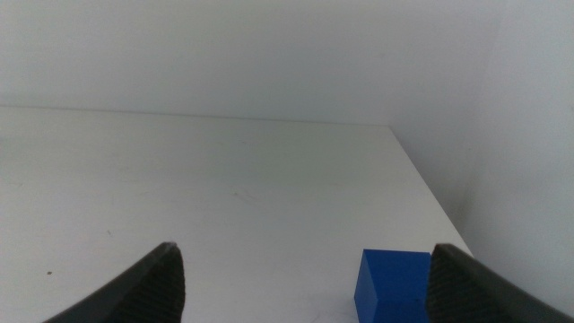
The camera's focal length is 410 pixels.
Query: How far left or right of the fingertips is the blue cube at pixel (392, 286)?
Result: Right: 61mm
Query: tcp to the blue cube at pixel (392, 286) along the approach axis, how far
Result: Roughly 121mm
